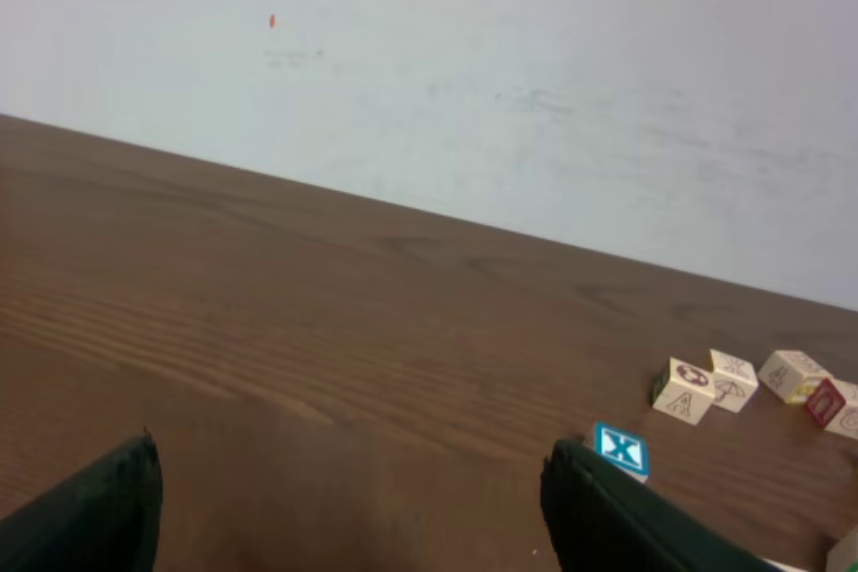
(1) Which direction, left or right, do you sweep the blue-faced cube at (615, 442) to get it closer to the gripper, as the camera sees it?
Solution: left
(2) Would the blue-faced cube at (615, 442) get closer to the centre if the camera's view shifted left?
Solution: no
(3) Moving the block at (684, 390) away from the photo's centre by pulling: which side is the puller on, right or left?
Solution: right
